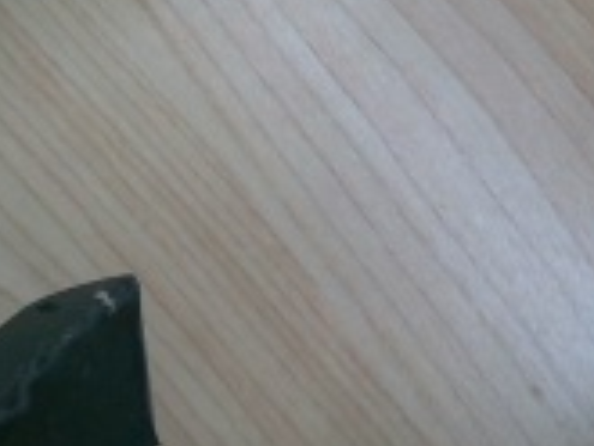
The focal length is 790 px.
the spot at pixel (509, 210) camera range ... 0.134 m
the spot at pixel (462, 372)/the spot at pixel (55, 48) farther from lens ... the spot at pixel (55, 48)
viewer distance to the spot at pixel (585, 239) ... 0.131 m
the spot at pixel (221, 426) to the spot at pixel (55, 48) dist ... 0.076 m
